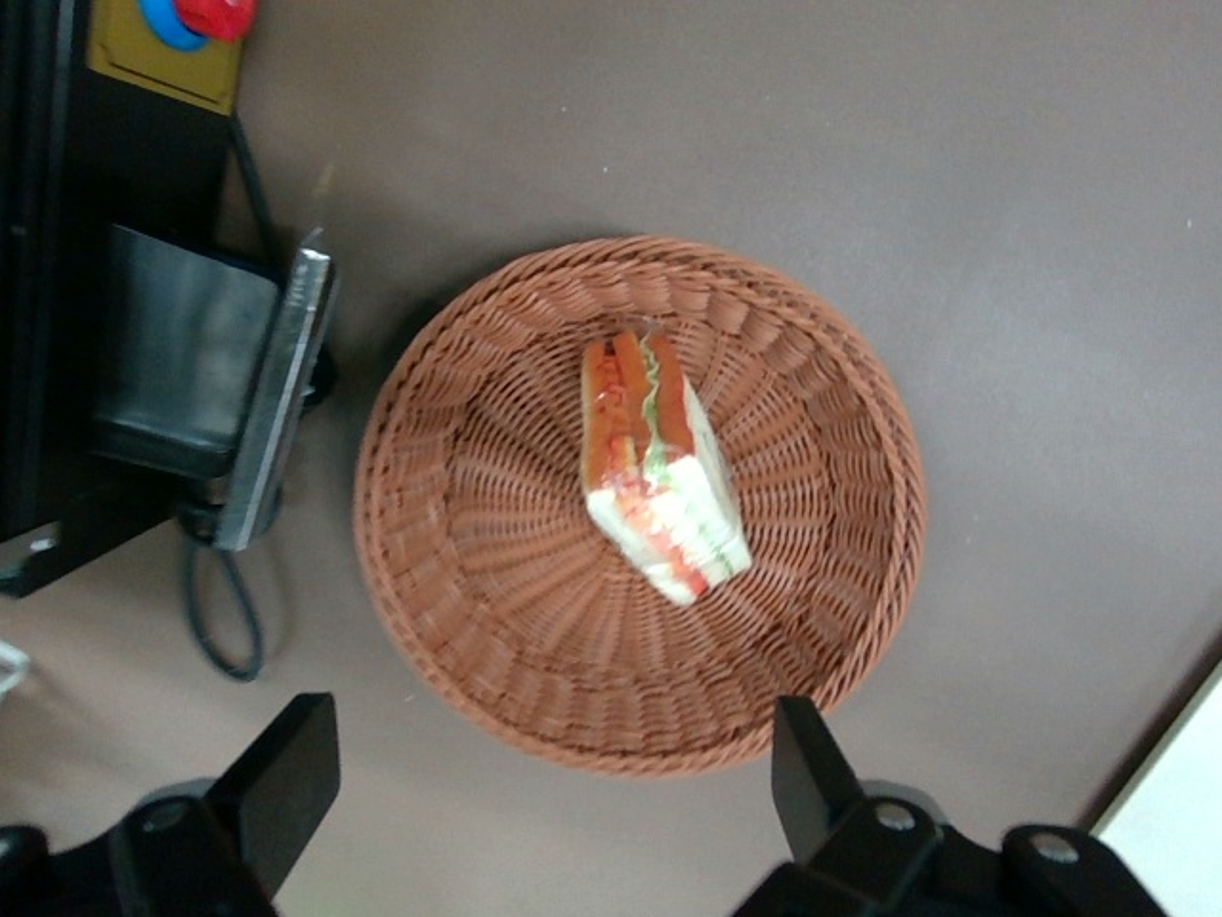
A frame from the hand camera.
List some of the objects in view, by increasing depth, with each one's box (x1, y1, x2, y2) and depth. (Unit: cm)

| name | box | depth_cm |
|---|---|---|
| wrapped sandwich | [582, 332, 750, 606] | 29.2 |
| brown wicker basket | [355, 237, 924, 776] | 43.9 |

